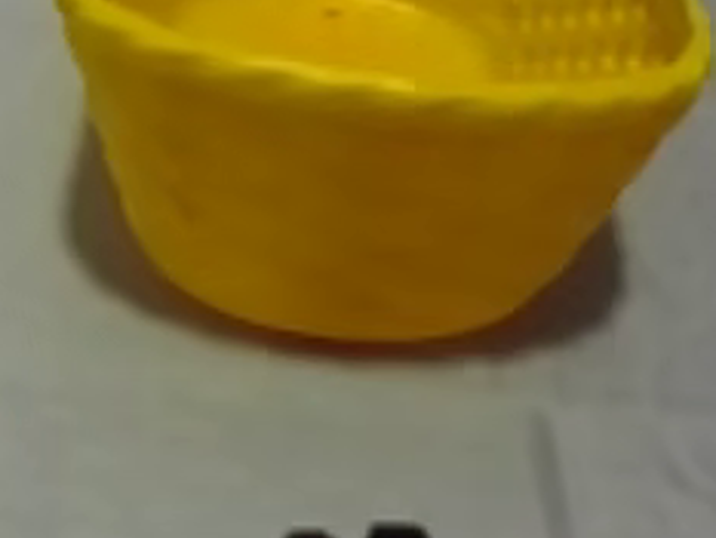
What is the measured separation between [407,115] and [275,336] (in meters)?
0.104

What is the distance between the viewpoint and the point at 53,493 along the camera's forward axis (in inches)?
11.89

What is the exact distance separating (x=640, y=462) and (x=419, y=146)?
127 mm

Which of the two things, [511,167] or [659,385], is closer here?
[511,167]

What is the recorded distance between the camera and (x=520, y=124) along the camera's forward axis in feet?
0.930

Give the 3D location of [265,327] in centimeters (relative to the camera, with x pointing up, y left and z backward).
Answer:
(-1.7, 2.7, -35.7)

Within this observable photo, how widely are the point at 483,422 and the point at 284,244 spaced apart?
0.081 m

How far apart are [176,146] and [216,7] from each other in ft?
0.587

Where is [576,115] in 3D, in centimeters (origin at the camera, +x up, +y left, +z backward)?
(3.8, -5.3, -28.6)

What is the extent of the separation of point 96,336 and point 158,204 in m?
0.047

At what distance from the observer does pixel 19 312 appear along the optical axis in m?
0.344

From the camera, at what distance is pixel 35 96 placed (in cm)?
41.4

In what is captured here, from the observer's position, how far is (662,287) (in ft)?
1.326

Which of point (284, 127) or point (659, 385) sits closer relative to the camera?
point (284, 127)

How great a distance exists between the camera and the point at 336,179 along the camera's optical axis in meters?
0.293

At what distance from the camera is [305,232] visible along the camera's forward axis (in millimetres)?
311

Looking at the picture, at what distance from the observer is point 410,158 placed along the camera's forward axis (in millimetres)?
288

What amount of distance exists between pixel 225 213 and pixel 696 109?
0.254 meters

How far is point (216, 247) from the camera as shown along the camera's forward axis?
0.325 meters

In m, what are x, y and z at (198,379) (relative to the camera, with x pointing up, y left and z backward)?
(-0.031, 0.046, -0.338)
